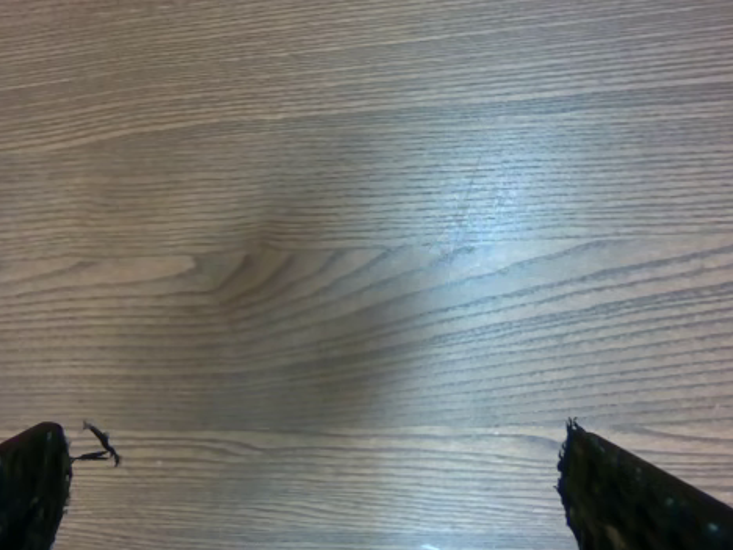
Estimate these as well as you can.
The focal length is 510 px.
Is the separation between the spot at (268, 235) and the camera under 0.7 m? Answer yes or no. Yes
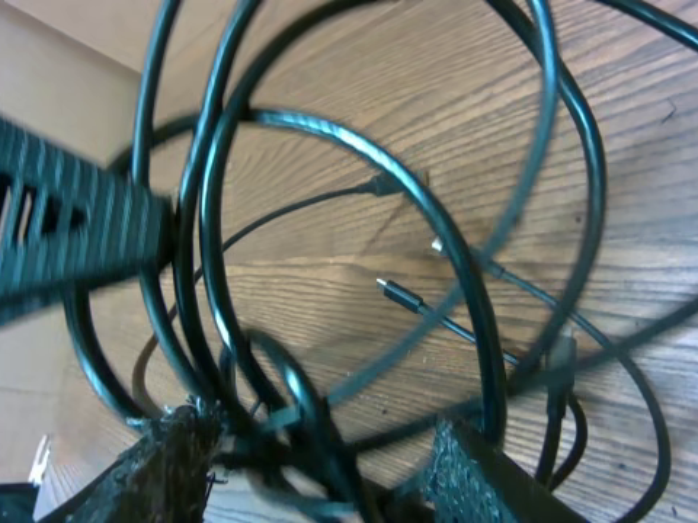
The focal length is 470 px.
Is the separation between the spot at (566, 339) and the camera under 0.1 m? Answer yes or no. No
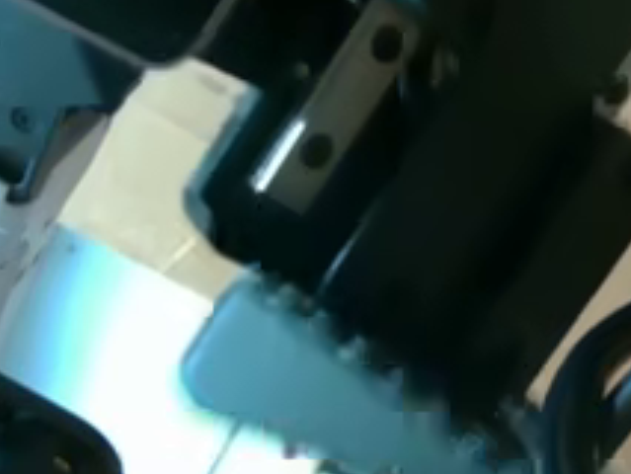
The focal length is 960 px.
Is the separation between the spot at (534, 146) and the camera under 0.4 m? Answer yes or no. Yes
